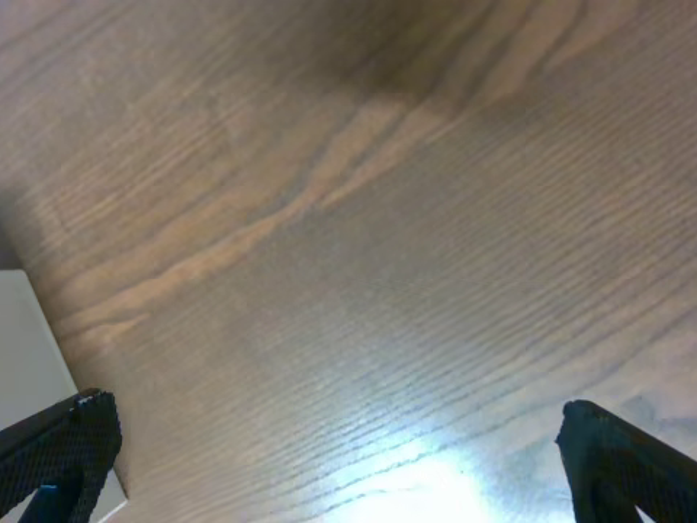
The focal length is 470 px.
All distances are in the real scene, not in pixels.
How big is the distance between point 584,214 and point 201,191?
23.5 cm

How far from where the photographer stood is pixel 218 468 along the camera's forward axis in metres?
0.311

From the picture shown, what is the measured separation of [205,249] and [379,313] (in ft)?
0.403

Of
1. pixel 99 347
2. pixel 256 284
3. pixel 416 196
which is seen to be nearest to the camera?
pixel 416 196

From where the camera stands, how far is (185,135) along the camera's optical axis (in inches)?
12.33

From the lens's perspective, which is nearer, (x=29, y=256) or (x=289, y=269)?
(x=289, y=269)

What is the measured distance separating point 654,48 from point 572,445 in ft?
0.830

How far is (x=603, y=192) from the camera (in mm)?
263

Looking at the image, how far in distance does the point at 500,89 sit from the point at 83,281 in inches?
12.02

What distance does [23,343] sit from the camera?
31.4 cm

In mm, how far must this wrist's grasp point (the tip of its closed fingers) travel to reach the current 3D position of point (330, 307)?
200

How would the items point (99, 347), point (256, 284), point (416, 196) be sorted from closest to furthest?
point (416, 196)
point (256, 284)
point (99, 347)

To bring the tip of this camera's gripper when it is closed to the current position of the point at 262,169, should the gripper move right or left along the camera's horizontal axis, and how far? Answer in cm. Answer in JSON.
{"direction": "left", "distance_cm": 5.3}

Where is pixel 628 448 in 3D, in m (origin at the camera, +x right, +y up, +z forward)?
(0.045, -0.030, 0.076)

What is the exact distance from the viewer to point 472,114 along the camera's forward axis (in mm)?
276

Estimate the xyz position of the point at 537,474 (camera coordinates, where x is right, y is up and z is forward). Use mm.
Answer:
(108, -122, 272)

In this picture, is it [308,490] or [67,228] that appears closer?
[308,490]

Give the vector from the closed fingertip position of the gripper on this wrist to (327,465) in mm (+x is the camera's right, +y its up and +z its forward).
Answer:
(-11, -94, 201)

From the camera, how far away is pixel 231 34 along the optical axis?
305mm

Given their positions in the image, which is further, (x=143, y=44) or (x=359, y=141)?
(x=143, y=44)

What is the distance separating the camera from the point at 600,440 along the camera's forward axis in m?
0.084

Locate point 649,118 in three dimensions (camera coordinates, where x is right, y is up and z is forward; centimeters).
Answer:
(16.3, 7.8, 25.7)

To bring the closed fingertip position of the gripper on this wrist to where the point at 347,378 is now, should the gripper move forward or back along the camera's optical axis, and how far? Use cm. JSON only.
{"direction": "forward", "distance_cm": 19.8}

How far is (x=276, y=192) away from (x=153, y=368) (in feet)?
0.488

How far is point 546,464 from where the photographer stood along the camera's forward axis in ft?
0.888

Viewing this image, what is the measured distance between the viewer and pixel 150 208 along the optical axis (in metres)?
0.319

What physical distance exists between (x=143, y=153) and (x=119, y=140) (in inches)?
0.83
